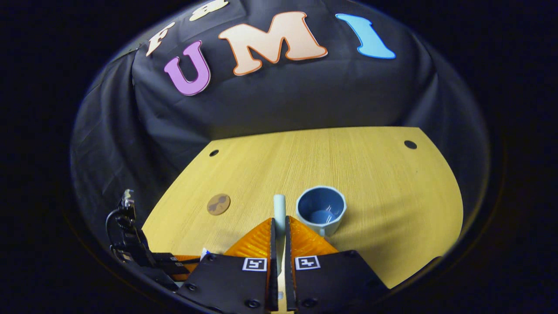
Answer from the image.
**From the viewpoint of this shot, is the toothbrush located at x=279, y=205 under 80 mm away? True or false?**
False

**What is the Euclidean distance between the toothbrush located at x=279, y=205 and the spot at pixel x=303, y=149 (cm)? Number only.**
36.1

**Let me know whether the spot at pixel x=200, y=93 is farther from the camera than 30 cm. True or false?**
True

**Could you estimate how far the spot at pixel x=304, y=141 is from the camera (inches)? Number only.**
20.8

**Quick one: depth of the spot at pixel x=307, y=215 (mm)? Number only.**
237

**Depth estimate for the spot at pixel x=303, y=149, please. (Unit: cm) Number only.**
48.1

